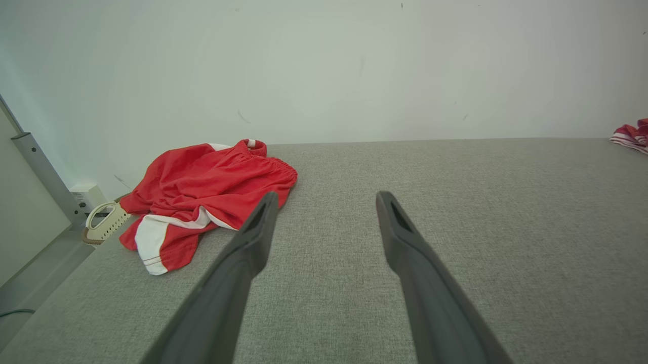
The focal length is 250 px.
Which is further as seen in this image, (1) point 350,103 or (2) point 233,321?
(1) point 350,103

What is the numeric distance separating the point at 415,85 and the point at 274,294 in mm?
539

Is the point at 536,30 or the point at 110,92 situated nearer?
the point at 536,30

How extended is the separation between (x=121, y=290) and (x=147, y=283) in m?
0.026

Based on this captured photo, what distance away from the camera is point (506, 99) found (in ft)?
1.866

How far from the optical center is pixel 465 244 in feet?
0.748

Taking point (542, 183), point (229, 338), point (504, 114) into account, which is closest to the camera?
point (229, 338)

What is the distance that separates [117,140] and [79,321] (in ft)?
2.101

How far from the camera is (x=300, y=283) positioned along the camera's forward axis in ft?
0.698

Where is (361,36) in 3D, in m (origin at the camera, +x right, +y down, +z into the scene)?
(0.086, -0.298, 0.529)

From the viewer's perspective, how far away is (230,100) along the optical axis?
611 mm

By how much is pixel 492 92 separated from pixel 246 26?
57.9 centimetres

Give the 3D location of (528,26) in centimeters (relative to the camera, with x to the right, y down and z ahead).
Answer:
(43.7, -31.2, 49.6)

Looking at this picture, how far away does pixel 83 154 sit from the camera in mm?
713

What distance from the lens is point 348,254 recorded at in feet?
0.761

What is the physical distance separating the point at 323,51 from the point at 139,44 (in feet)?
1.417

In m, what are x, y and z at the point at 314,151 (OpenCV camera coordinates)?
(-0.013, -0.040, 0.436)

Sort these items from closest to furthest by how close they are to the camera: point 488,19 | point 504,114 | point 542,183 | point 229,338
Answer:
point 229,338 < point 542,183 < point 488,19 < point 504,114

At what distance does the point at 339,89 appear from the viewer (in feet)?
1.911

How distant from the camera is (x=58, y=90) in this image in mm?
627

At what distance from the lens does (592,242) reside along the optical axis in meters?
0.219

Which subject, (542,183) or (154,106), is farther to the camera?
(154,106)

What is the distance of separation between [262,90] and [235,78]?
7.0cm
